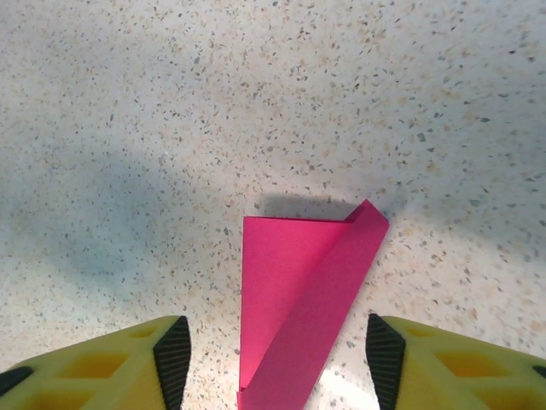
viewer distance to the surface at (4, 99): 0.32 m
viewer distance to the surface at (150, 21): 0.25 m
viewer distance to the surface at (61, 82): 0.29 m
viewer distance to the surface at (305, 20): 0.19 m
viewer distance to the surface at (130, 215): 0.25 m
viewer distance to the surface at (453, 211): 0.16 m
